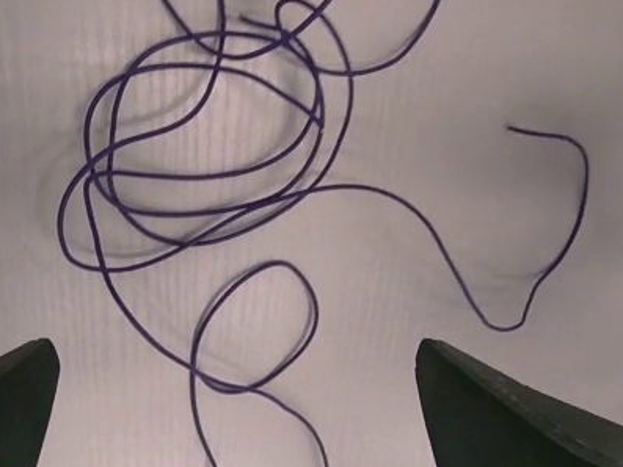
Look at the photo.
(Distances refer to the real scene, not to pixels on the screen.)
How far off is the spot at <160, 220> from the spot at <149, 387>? roughly 0.068 m
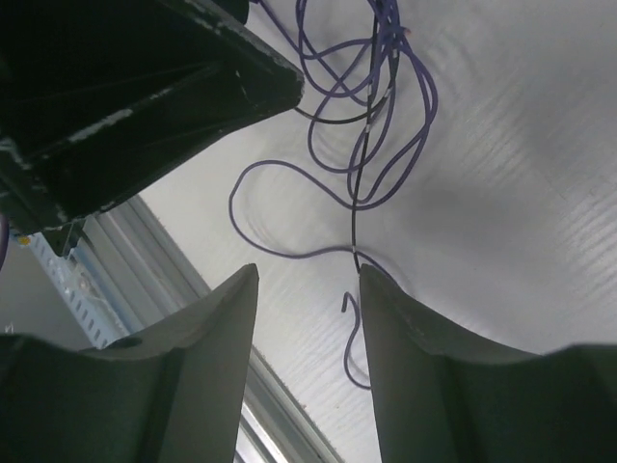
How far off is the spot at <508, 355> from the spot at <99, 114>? roughly 0.097 m
